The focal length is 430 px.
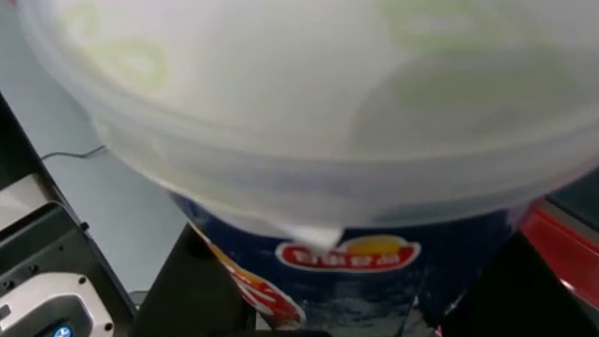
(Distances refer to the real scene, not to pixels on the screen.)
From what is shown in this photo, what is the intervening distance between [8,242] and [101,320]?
147 mm

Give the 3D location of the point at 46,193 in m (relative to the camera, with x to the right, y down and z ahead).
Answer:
(-0.290, 0.028, 0.493)

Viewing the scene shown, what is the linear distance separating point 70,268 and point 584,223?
0.467m

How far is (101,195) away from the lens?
1.411 meters

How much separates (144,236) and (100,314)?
3.040 ft

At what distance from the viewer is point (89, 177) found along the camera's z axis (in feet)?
4.784

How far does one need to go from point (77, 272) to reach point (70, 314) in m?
0.042

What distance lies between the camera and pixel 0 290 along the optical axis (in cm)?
45.3

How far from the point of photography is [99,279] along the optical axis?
45.4 cm

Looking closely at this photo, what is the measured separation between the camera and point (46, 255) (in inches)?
18.53

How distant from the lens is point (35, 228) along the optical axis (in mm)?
478

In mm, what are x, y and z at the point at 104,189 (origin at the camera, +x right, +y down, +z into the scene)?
(-644, 68, 1421)

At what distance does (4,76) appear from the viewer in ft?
5.698

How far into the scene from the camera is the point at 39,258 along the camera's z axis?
470 mm

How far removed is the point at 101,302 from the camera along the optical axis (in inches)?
17.27

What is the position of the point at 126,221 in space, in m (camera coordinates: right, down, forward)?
(-0.540, 0.166, 1.349)

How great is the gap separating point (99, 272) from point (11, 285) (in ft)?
0.303
